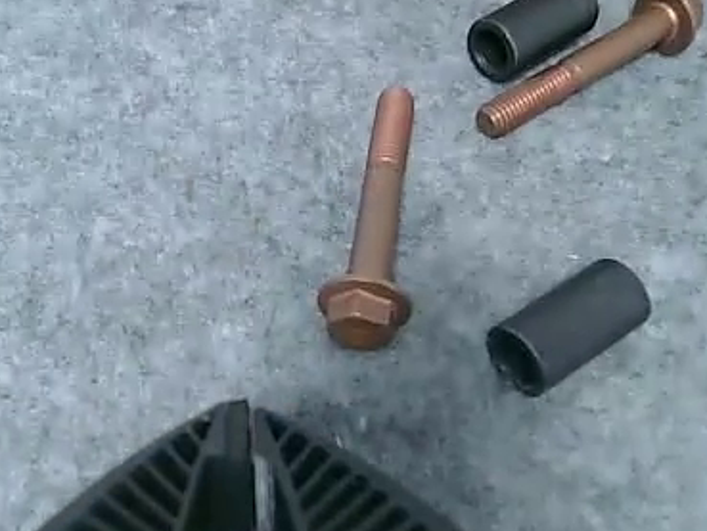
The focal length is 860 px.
1. From the camera's point of view, which is nearer: the spot at (x=173, y=376) or the spot at (x=441, y=169)?
the spot at (x=173, y=376)
2. depth of the spot at (x=562, y=35)
around 9.5 inches
3. Check which of the spot at (x=102, y=485) and the spot at (x=213, y=229) is farther from the camera.
the spot at (x=213, y=229)
4. The spot at (x=667, y=131) further away than the spot at (x=71, y=301)? Reply YES or NO.
YES
5. Let me check the distance from the spot at (x=213, y=229) to the spot at (x=667, y=131).
around 5.1 inches
6. Say how far the spot at (x=173, y=376) is from the spot at (x=441, y=169).
around 3.5 inches
